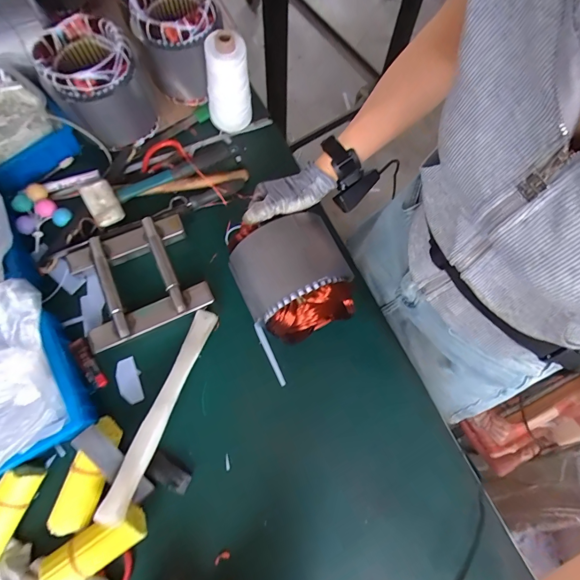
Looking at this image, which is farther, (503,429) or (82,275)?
(503,429)

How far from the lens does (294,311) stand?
0.459m

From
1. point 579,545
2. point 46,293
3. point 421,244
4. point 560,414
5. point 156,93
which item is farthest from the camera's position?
point 579,545

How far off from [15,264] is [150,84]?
14.73 inches

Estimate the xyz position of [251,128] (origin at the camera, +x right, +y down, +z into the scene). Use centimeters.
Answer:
(-7.9, -32.5, 71.3)

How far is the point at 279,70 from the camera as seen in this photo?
1.012 m

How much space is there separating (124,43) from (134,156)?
6.92 inches

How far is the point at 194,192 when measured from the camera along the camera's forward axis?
0.636m

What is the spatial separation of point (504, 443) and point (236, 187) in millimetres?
730

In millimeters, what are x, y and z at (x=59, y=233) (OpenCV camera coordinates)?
(-387, -95, 597)

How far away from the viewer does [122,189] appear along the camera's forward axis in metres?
0.602

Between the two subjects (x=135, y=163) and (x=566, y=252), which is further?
(x=135, y=163)

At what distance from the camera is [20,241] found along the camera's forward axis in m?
0.571

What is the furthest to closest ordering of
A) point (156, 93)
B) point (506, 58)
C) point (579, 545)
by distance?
1. point (579, 545)
2. point (156, 93)
3. point (506, 58)

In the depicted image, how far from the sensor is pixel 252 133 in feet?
2.249

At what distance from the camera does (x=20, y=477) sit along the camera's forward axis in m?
0.466

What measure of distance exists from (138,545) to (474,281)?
52.9 cm

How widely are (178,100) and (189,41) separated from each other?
0.115 meters

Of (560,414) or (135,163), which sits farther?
(560,414)

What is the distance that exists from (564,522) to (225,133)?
1079mm

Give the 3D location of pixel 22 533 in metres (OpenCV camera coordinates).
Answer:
(-0.355, 0.323, 0.473)

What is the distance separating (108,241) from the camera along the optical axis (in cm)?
58.8

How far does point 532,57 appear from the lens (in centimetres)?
19.7
